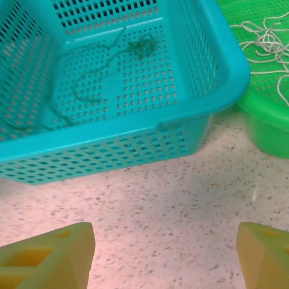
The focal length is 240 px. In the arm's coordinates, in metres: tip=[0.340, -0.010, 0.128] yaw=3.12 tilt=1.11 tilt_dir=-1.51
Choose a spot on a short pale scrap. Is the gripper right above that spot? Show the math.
Short pale scrap: pixel (255, 189)
Going straight down, the gripper lands at: (189, 277)
Offset right in the image: about 0.066 m
Offset up in the image: about 0.069 m
Image right, in the arm's axes = (cos(yaw), sin(yaw)) = (cos(3.12), sin(3.12)) = (-1.000, 0.022)
Image up, in the arm's axes = (-sin(yaw), cos(yaw)) = (-0.022, -1.000)
Move = offset right * image right + offset up * image up = 0.066 * (-1.000, 0.022) + 0.069 * (-0.022, -1.000) = (-0.068, -0.068) m
Target = tip + move = (0.340, -0.010) + (-0.068, -0.068) = (0.272, -0.078) m
Distance to move = sqrt((-0.068)^2 + (-0.068)^2) = 0.096 m
Lined up (within 0.02 m)? 0.096 >= 0.02, so no
